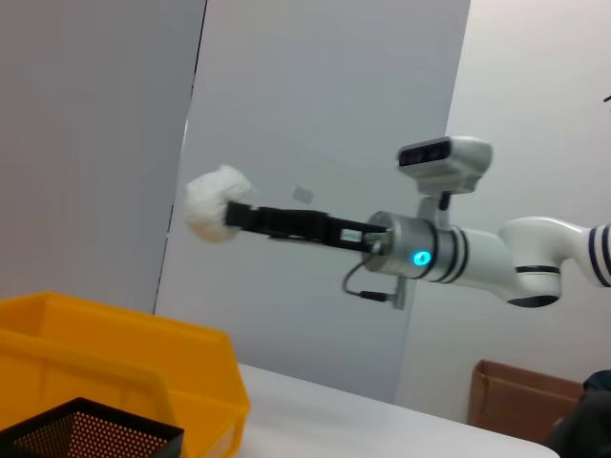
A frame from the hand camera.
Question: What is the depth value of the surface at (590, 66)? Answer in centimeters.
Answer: Roughly 252.3 centimeters.

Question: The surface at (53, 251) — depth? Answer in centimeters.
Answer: It's 64.9 centimeters away.

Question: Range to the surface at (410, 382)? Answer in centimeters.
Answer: Roughly 252.3 centimeters from the viewpoint.

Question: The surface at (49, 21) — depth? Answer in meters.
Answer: That's 0.584 meters.

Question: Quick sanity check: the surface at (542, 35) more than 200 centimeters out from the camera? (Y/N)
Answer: Y

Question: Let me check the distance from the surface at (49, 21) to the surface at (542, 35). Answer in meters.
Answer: Roughly 2.441 meters in a straight line.

